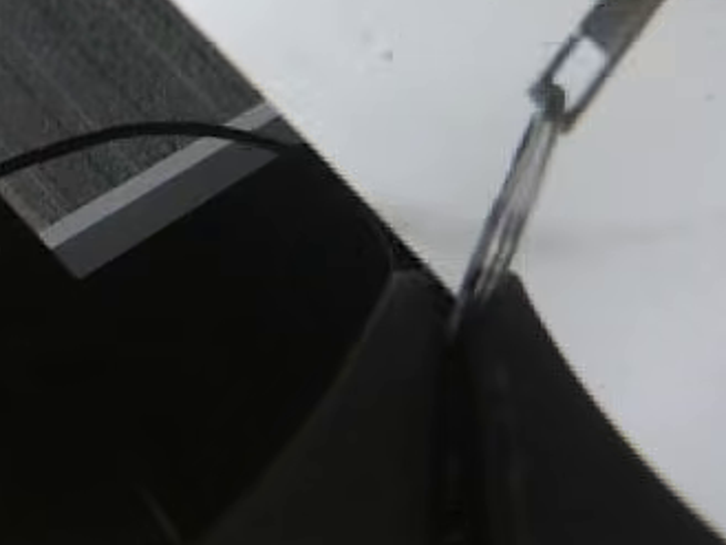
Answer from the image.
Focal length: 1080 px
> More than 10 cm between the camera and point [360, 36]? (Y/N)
Y.
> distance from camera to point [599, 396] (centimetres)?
Maybe 26.7 cm.
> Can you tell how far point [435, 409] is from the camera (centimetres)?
It's roughly 9.8 cm from the lens.
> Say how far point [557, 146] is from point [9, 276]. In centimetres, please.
Best guess: 41.5 cm.
